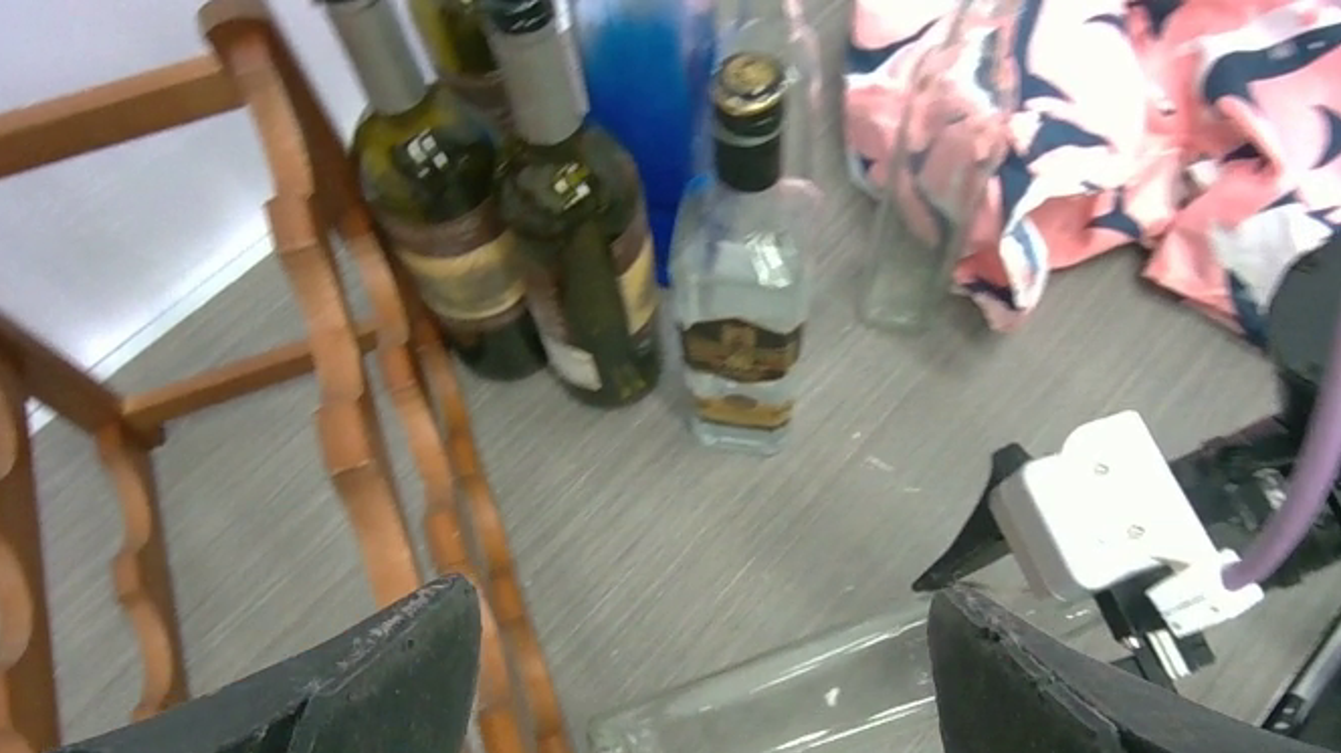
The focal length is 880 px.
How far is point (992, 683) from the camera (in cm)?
11.2
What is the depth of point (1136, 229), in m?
0.587
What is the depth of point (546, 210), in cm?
41.3
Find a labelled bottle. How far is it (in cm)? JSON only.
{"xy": [568, 172], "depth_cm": 40.4}
